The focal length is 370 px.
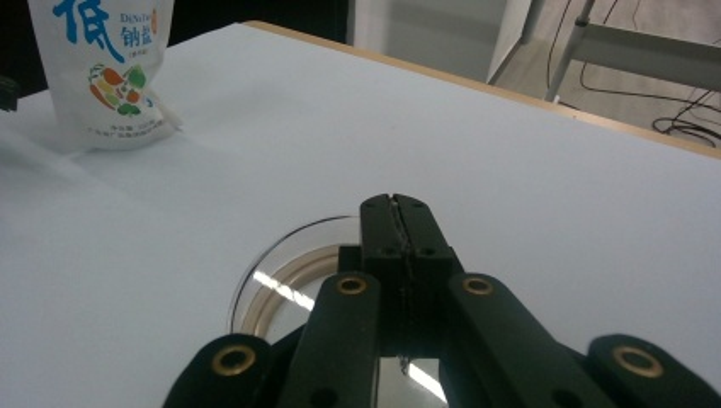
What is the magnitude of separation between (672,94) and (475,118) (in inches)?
84.14

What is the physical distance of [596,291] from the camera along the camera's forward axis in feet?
0.79

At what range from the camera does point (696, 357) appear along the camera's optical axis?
21.2 cm

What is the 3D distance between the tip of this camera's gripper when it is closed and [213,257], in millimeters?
179

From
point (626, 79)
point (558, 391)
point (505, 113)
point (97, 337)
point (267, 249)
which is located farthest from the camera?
point (626, 79)

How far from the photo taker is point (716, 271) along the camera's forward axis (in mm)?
257

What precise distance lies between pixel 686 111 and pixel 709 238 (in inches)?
78.39

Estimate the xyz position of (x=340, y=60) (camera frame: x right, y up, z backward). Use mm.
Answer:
(-25, 189, -486)

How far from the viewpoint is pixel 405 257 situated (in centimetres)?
8.5

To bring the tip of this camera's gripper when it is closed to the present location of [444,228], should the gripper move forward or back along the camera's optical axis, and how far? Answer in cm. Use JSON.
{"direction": "forward", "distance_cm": 16.5}

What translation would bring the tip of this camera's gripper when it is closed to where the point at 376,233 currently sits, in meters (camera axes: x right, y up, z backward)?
(-0.005, -0.001, 0.020)

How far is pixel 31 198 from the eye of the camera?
286 mm

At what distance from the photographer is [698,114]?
5.651 feet

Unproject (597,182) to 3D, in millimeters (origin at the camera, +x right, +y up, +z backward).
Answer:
(209, 18, -323)

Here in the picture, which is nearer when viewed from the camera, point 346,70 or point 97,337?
point 97,337

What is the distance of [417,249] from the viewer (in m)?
0.09

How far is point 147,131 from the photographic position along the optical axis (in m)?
0.33

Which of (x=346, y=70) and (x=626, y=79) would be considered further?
(x=626, y=79)

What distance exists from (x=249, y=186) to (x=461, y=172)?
0.599ft

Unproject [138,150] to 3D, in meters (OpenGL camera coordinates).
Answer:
(-0.201, 0.048, -0.333)

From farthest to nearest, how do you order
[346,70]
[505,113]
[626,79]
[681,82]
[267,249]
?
[626,79] → [681,82] → [346,70] → [505,113] → [267,249]

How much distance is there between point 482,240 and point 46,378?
273mm

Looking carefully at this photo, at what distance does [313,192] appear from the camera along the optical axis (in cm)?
30.2

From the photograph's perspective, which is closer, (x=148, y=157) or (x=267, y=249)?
(x=267, y=249)

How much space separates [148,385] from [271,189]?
158 mm

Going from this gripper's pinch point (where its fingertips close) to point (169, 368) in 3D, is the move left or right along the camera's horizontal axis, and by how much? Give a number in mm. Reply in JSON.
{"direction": "left", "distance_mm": 112}

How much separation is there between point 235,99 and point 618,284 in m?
0.39
